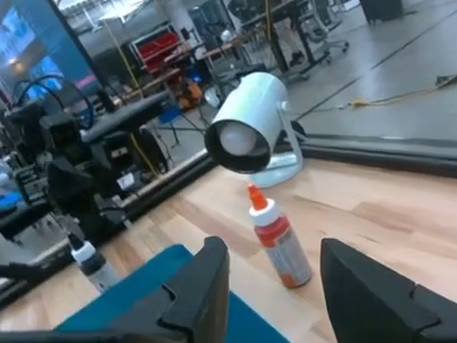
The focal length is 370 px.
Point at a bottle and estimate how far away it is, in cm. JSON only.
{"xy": [273, 229], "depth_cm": 36.0}
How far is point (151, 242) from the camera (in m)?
0.650
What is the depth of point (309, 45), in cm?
429.1
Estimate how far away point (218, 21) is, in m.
4.044
